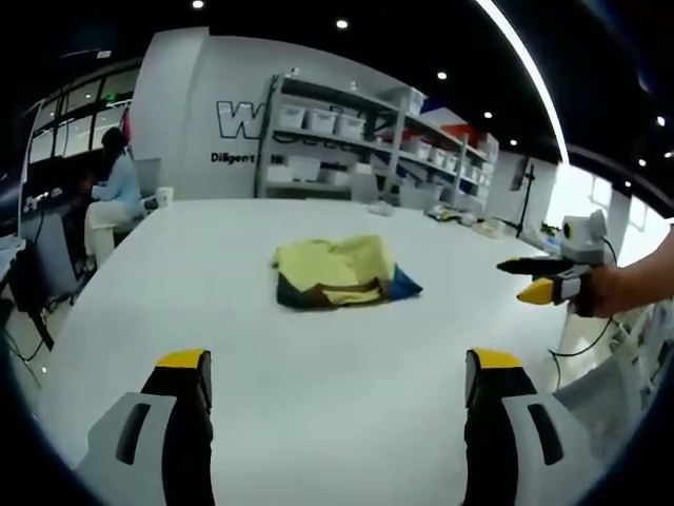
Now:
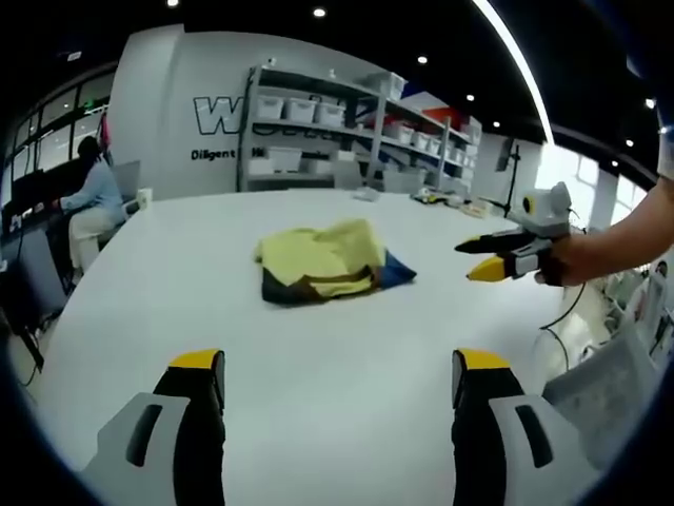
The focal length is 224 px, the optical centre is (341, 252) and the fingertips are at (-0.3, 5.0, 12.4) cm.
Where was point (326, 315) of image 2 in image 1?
[336, 322]
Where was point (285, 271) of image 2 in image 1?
[300, 278]
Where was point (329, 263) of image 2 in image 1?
[341, 273]
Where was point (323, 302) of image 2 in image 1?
[334, 309]
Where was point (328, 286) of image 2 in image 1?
[339, 294]
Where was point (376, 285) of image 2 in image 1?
[384, 296]
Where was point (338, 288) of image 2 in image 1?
[348, 297]
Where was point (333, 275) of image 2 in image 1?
[344, 285]
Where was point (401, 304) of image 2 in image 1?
[408, 316]
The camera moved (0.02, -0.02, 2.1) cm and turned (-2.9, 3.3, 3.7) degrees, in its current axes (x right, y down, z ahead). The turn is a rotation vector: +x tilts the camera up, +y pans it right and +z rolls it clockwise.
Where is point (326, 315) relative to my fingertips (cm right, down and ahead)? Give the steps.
Same point in image 1: (336, 322)
Lens distortion: small
Corrected for the turn = (336, 322) rotated by (2.9, -3.3, -3.7) degrees = (327, 310)
Shift in y = 310 - 315 = -5 px, too small to triangulate
Depth by eye ≈ 29.5 cm
Right of the camera ≈ -1.9 cm
Down from the camera ≈ 8.6 cm
Offset = (right, down, depth) - fingertips = (-1.9, 8.6, 29.5) - (-0.3, 5.0, 12.4) = (-1.6, 3.6, 17.1) cm
Between the fingers? no
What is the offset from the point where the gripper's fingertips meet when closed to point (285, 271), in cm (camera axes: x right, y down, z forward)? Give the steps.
Same point in image 1: (300, 278)
Lens distortion: small
Corrected for the turn = (300, 278) rotated by (2.9, -3.3, -3.7) degrees = (288, 270)
Shift in x = 288 - 285 = 3 px, too small to triangulate
Depth by eye ≈ 35.1 cm
Right of the camera = (x - centre x) · depth / focal length = (285 - 341) · 35.1 / 224 = -8.8 cm
Down from the camera = (y - centre y) · depth / focal length = (271 - 252) · 35.1 / 224 = 3.0 cm
Offset = (right, down, depth) - fingertips = (-8.8, 3.0, 35.1) - (-0.3, 5.0, 12.4) = (-8.5, -2.0, 22.7) cm
Between the fingers? no
